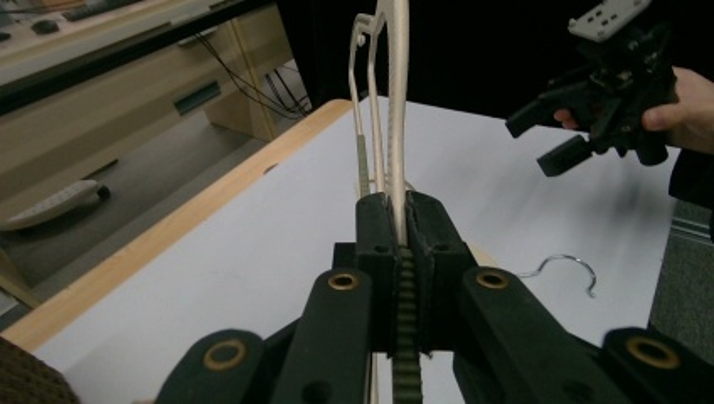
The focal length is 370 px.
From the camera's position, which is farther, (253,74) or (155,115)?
(253,74)

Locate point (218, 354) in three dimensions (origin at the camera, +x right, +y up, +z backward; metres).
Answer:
(-0.022, -0.024, -0.057)

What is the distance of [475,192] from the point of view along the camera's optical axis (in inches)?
18.08

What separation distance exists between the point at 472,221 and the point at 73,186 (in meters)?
1.86

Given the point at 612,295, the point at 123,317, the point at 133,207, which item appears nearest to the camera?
the point at 612,295

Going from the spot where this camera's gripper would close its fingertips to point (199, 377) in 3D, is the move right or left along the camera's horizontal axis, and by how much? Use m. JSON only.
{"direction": "left", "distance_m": 0.032}

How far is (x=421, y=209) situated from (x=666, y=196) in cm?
44.4

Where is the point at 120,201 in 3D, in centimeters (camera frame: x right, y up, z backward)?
(-109.0, 0.5, -167.0)

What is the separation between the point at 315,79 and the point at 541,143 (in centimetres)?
122.0

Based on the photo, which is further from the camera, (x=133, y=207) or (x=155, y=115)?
(x=133, y=207)

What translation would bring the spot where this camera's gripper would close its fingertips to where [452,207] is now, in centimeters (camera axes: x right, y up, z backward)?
(10.6, 0.0, -33.3)

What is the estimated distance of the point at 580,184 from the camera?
0.44 metres

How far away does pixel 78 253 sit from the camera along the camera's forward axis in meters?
1.45

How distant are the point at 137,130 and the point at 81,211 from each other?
615 millimetres

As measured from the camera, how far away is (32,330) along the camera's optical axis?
429 mm

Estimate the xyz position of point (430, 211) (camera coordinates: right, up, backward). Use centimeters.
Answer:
(1.9, -0.2, -9.7)

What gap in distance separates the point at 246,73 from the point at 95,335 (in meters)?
1.47

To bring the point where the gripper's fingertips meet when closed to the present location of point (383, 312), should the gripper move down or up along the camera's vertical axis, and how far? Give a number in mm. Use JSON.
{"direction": "down", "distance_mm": 17}

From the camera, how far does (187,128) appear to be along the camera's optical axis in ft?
6.95

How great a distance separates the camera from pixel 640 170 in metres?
0.44

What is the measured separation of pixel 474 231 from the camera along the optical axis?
413 millimetres

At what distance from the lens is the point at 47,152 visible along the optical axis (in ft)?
3.86

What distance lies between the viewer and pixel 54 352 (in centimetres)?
38.5

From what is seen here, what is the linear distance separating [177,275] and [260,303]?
126mm

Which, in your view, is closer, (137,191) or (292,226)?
(292,226)

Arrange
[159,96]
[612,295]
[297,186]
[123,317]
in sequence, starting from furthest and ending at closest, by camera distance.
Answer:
[159,96] → [297,186] → [123,317] → [612,295]

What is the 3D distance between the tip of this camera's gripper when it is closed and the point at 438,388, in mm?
239
